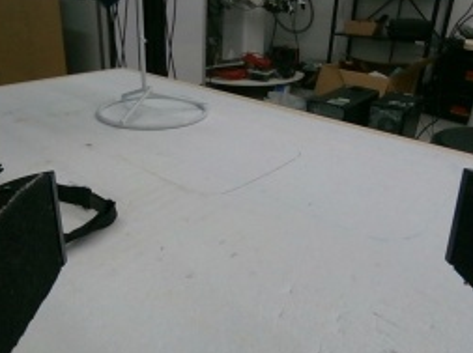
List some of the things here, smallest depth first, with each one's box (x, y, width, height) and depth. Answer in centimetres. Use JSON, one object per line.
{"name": "black storage case", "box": [368, 93, 53, 45], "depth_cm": 166.5}
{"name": "black storage case", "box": [307, 86, 73, 39], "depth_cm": 168.1}
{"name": "open cardboard box", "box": [314, 58, 118, 39], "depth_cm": 244.4}
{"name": "brown cardboard panel", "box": [314, 64, 75, 31], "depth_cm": 274.2}
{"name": "brown cardboard panel", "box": [344, 21, 37, 16], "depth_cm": 302.3}

